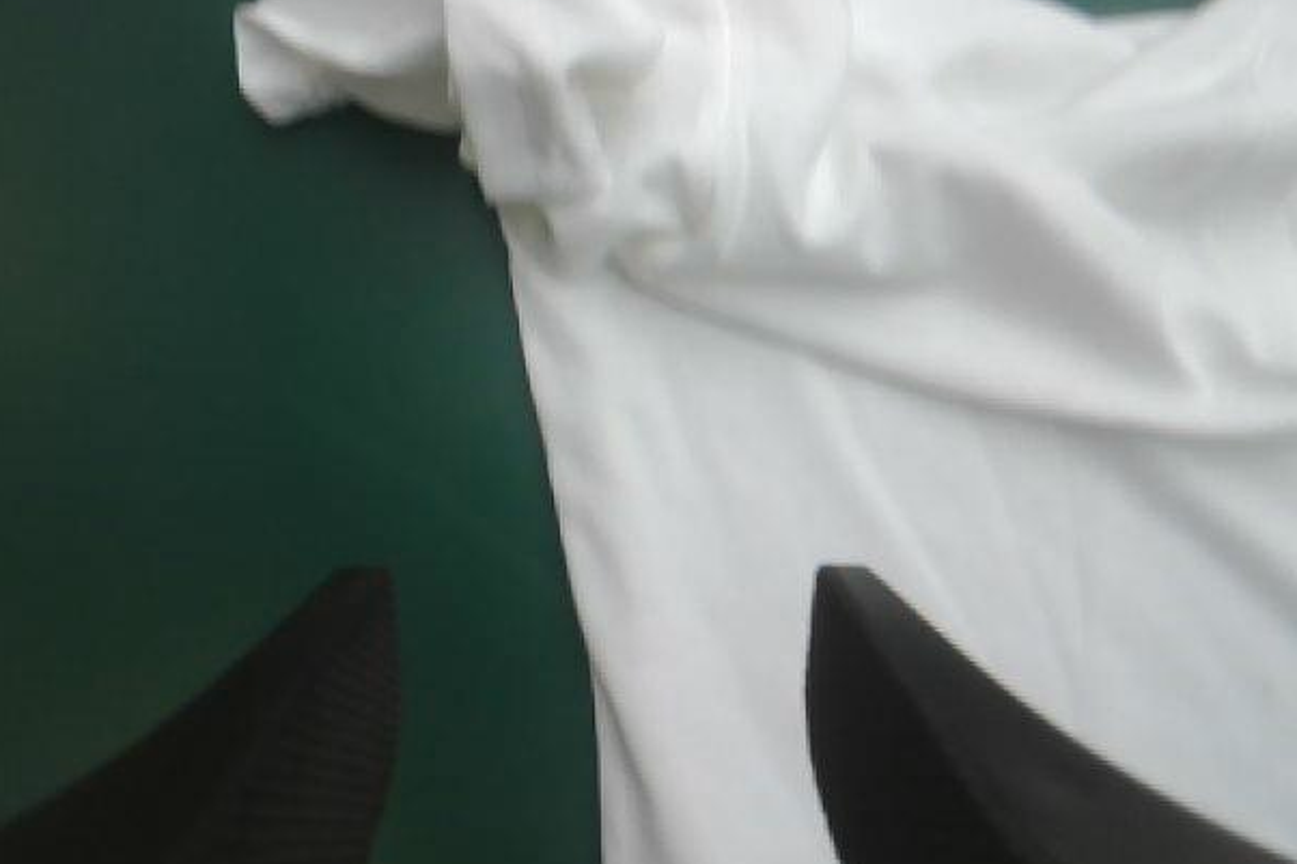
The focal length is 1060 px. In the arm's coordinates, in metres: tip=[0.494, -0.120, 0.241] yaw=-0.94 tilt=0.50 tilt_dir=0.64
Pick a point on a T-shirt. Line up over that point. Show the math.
T-shirt: pixel (888, 283)
Going straight down, the gripper lands at: (612, 566)
Error right in the image ~ 0.076 m
Error up in the image ~ 0.071 m
Image right, in the arm's axes = (cos(yaw), sin(yaw)) = (cos(-0.94), sin(-0.94)) = (0.590, -0.808)
Image up, in the arm's axes = (-sin(yaw), cos(yaw)) = (0.808, 0.590)
Move = error right * image right + error up * image up = 0.076 * (0.590, -0.808) + 0.071 * (0.808, 0.590) = (0.102, -0.020) m
New position = tip + move = (0.494, -0.120) + (0.102, -0.020) = (0.596, -0.140) m
Length of the move = sqrt(0.102**2 + (-0.020)**2) = 0.104 m
Lined up already (within 0.02 m)? 0.104 >= 0.02, so no
